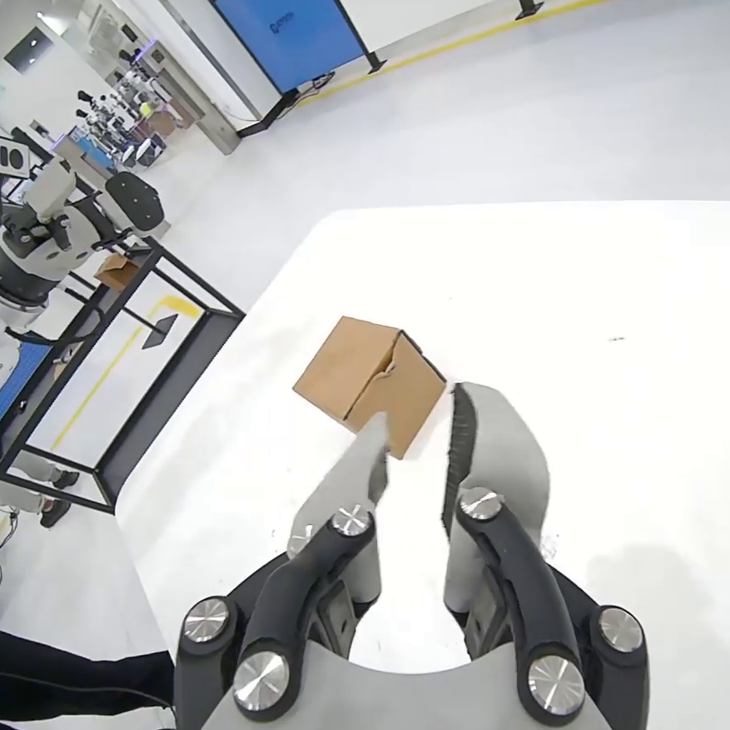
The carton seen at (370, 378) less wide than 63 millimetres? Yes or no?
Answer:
no
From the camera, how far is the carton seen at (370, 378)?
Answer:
around 12.1 inches
